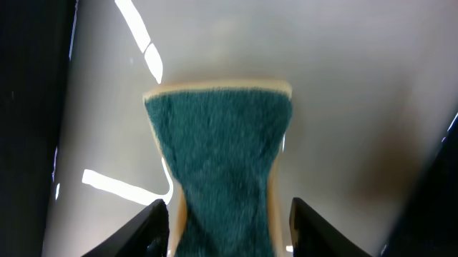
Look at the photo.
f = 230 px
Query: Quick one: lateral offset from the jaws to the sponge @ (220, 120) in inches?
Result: 0.1 to the left
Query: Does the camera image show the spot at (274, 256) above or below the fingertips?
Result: below
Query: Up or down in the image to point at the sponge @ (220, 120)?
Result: up
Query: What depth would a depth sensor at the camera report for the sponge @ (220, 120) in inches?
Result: 3.2
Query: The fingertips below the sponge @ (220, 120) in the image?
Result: yes
